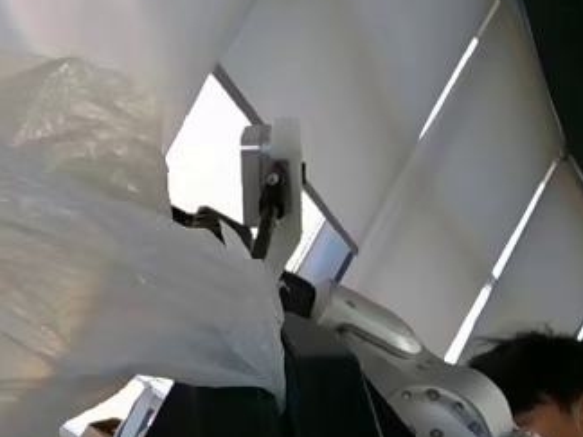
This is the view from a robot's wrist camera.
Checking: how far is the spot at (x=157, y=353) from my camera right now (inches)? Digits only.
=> 3.1
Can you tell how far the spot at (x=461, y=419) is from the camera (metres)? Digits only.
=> 0.289
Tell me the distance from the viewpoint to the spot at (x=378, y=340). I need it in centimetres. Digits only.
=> 31.8
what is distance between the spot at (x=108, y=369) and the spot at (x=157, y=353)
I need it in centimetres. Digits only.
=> 0.7
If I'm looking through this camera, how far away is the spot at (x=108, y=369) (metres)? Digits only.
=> 0.080
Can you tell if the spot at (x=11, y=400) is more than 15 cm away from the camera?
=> no
